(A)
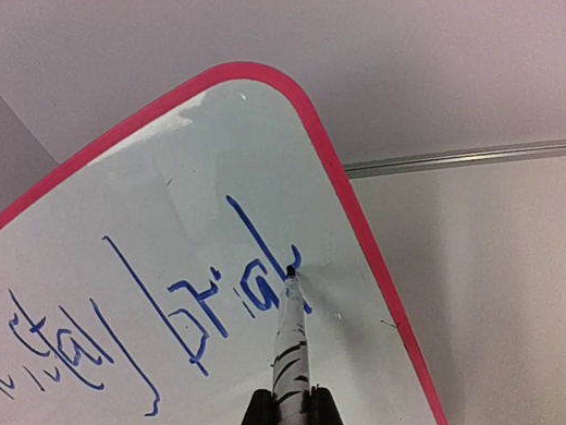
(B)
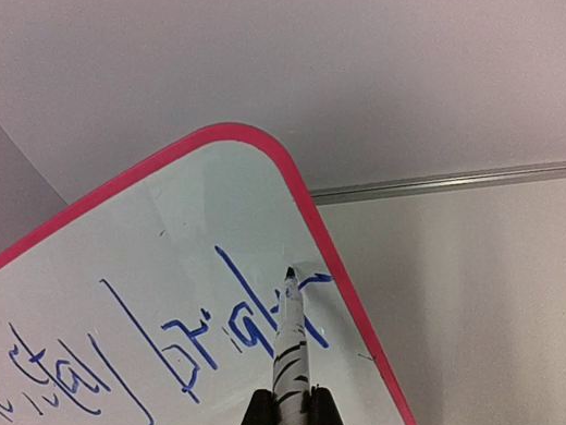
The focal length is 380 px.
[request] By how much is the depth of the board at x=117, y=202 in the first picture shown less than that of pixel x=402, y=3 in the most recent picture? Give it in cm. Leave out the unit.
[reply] 18.7
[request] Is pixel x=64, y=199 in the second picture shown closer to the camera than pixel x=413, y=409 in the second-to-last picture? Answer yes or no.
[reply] no
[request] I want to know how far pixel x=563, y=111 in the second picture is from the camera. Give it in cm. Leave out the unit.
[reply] 34.5
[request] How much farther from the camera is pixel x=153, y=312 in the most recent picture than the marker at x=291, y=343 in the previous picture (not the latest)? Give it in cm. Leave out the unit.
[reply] 5.1
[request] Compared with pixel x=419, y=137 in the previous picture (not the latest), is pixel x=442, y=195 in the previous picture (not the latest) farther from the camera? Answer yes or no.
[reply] no
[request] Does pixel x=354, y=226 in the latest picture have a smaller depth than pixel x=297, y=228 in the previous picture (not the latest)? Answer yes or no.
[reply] no
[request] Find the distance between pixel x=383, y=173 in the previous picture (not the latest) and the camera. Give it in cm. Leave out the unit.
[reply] 47.6
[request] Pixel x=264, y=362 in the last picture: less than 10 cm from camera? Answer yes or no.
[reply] no
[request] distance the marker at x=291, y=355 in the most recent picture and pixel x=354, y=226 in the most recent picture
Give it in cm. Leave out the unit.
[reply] 36.1
